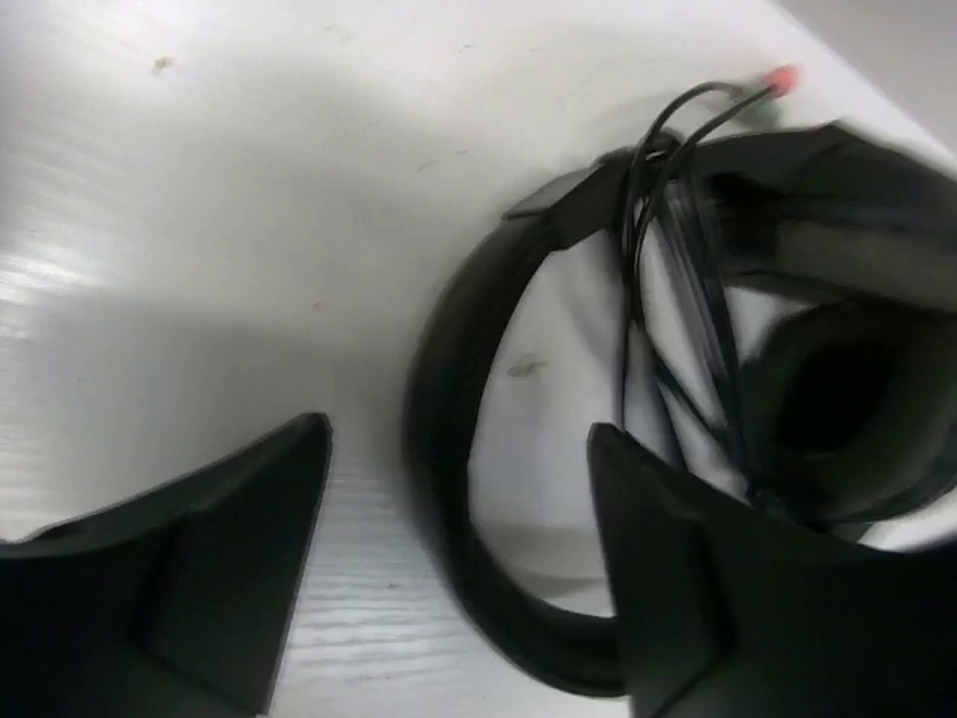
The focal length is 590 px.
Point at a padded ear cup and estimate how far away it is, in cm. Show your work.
Location: (853, 382)
Opposite edges: (850, 304), (850, 521)
Size in pixels = 521 - 304 = 217 px
Real size ≈ 6.6 cm
Depth = focal length * real size / size in pixels = 590 * 6.6 / 217 = 17.9 cm
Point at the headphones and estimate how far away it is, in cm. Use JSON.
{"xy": [823, 217], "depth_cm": 14.7}
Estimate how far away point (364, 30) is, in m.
0.138
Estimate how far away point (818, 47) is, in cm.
20.8
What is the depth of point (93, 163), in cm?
11.9
